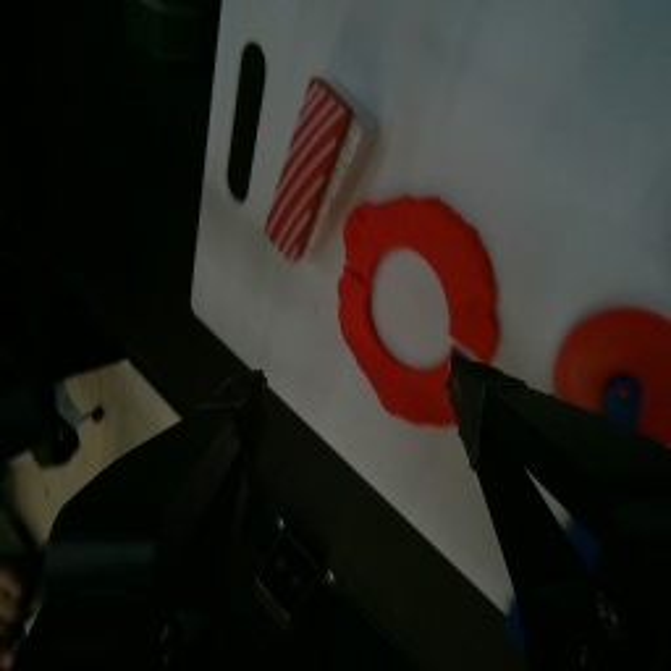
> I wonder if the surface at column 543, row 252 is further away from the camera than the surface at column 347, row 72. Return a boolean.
False
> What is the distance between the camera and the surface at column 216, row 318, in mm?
Approx. 380 millimeters
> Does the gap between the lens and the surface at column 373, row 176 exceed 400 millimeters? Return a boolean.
False
